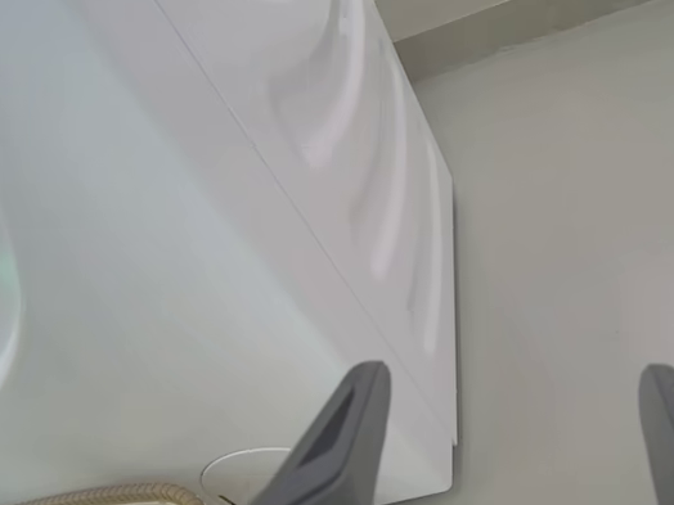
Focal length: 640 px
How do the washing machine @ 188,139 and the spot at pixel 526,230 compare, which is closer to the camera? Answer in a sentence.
The washing machine @ 188,139 is in front.

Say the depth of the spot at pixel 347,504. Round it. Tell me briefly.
0.08m, roughly.

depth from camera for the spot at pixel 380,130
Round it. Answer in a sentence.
The spot at pixel 380,130 sits about 0.56m away.

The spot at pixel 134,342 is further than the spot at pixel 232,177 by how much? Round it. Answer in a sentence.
Depth difference is 0.06m.

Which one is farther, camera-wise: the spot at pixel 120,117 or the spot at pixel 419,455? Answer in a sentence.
The spot at pixel 419,455 is the more distant one.

